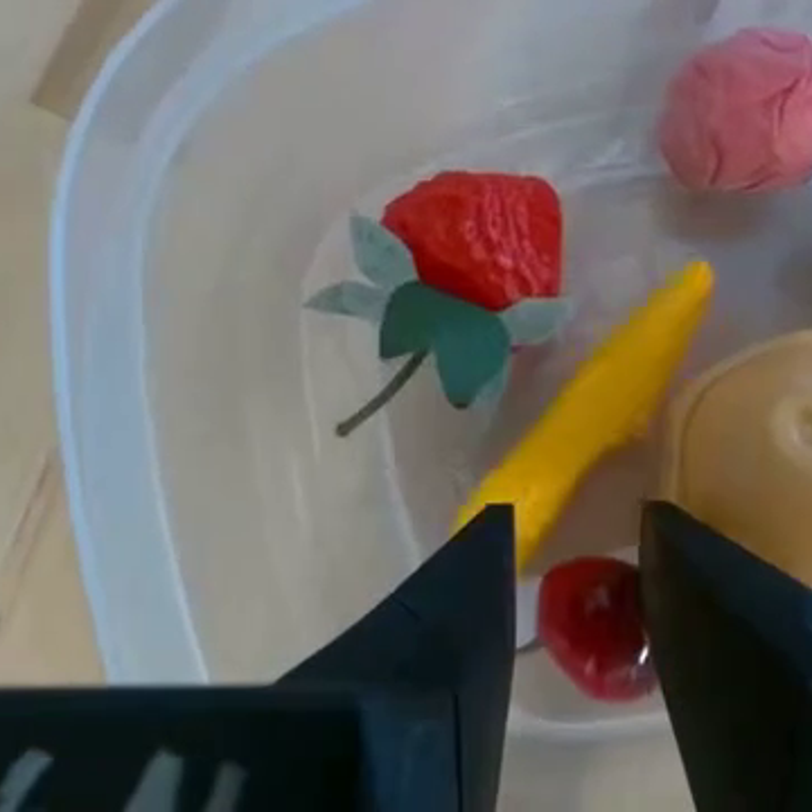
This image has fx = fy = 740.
Does the tupperware @ (120, 542) appear on the left or right relative to the tool tip? Measured against the claw, the tupperware @ (120, 542) lies left.
Going 3.6 cm along the direction the fingers point: short of the tupperware @ (120, 542) still? (yes/no) No.
